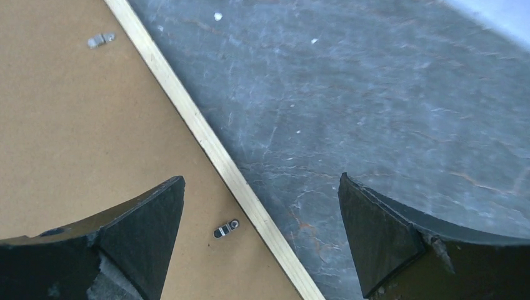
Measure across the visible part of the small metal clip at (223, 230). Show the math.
Actual span ≈ 2.3 cm
Edge pixels: (213, 236), (238, 222)
Span in the image = √((238 − 213)² + (236 − 222)²) = 29 px
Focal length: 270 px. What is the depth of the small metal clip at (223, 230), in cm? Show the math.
Distance = focal length × actual span ÷ span in the image = 270 × 2.3 ÷ 29 = 21.4 cm
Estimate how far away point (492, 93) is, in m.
0.30
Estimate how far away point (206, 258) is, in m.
0.23
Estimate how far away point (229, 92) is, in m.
0.25
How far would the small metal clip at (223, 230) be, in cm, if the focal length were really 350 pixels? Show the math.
Distance = focal length × actual span ÷ span in the image = 350 × 2.3 ÷ 29 = 27.8 cm
